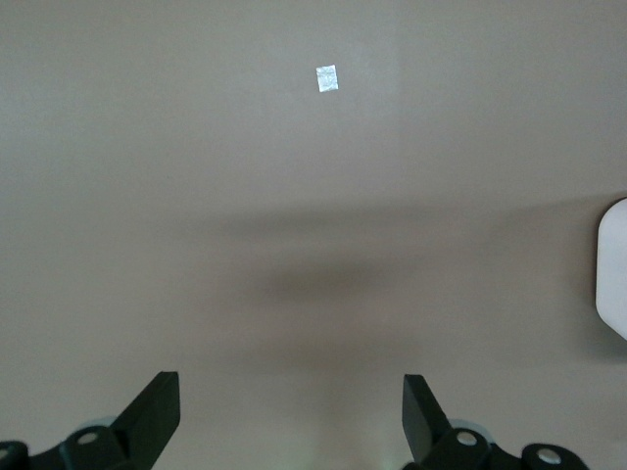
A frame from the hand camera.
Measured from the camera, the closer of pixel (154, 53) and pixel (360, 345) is pixel (154, 53).
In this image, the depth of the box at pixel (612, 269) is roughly 488mm.
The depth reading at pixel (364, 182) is 508mm.
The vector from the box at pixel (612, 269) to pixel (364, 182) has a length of 340mm.
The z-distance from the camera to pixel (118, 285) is 561mm.
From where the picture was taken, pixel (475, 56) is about 461mm away.
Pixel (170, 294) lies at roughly 562mm from the camera.
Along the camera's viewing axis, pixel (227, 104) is 485mm out.
